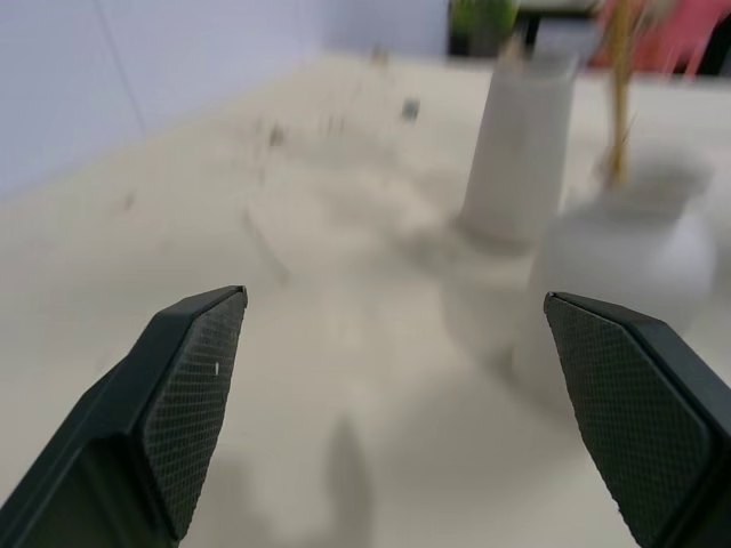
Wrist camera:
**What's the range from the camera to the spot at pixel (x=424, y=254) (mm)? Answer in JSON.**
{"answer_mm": 369}

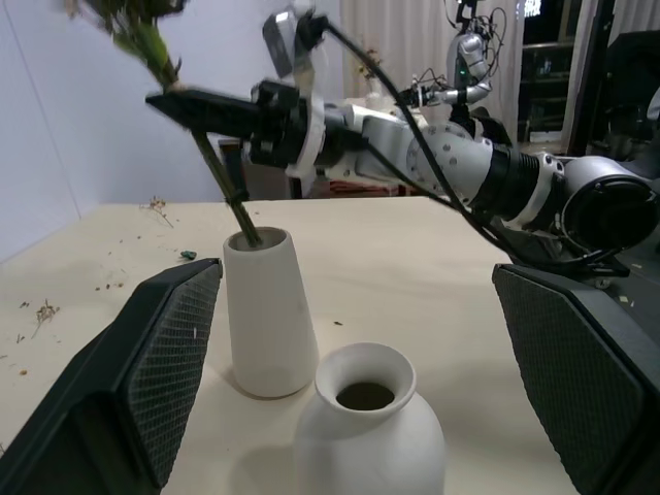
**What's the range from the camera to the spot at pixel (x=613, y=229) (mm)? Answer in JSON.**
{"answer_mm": 297}

